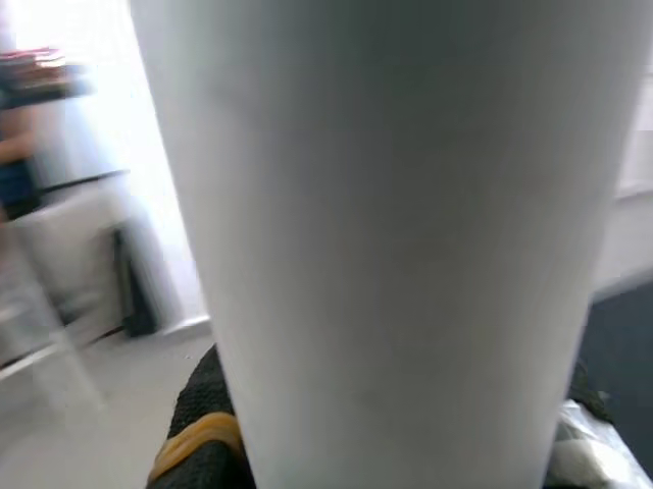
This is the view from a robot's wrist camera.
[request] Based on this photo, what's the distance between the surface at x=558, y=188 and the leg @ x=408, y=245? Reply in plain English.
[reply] roughly 16mm
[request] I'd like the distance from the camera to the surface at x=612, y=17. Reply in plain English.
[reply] It's 36mm away.
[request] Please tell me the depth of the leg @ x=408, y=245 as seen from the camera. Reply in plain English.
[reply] Close to 41mm.
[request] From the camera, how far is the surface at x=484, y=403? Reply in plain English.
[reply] 52mm from the camera.
